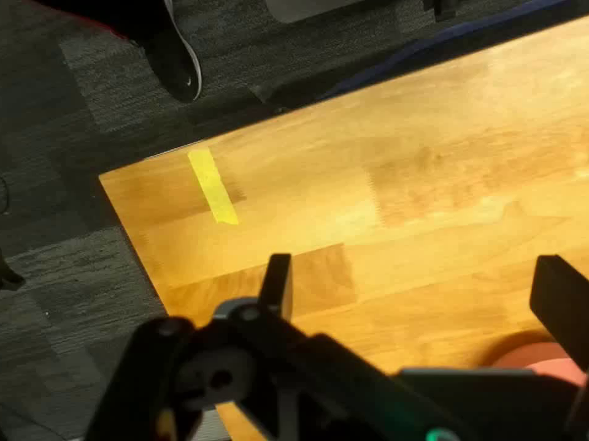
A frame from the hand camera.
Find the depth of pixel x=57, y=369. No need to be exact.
From where the picture was taken, pixel x=57, y=369 is about 170 centimetres away.
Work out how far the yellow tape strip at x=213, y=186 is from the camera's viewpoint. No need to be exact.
From the lens, the yellow tape strip at x=213, y=186 is about 49 centimetres away.
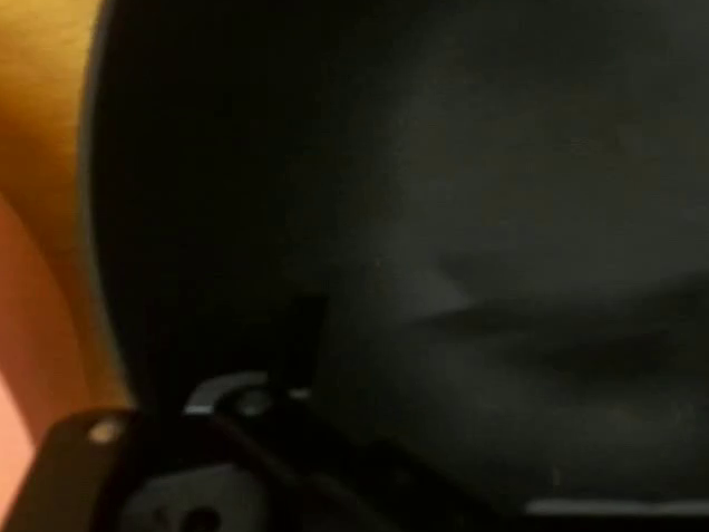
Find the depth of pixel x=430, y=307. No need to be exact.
From where the picture was taken, pixel x=430, y=307 is about 18 centimetres away.
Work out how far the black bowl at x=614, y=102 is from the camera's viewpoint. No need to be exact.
From the lens, the black bowl at x=614, y=102 is about 16 centimetres away.
